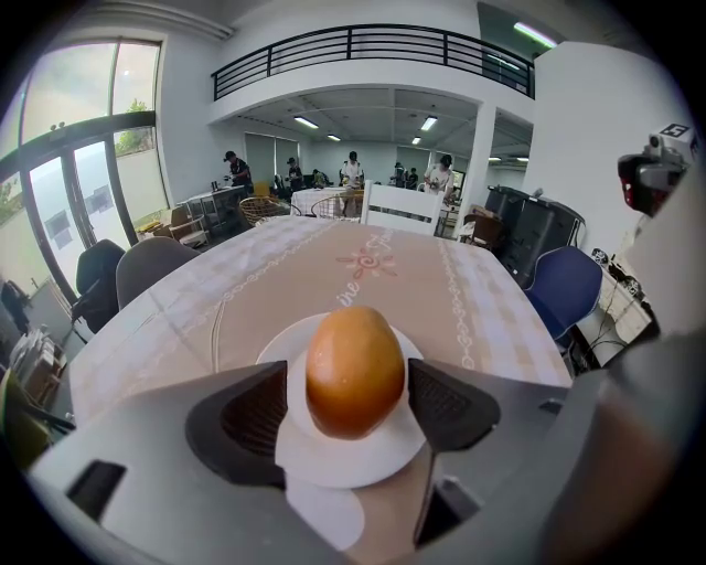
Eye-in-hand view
sensor-to-spot at pixel (x=273, y=279) distance - 24.6 centimetres
the spot at pixel (x=203, y=304) distance to camera - 18.9 centimetres
the spot at pixel (x=388, y=162) z distance from camera - 497.0 centimetres
which farther the spot at pixel (x=376, y=141) vs the spot at pixel (x=479, y=255) - The spot at pixel (x=376, y=141)
the spot at pixel (x=312, y=386) depth value - 7.4 centimetres
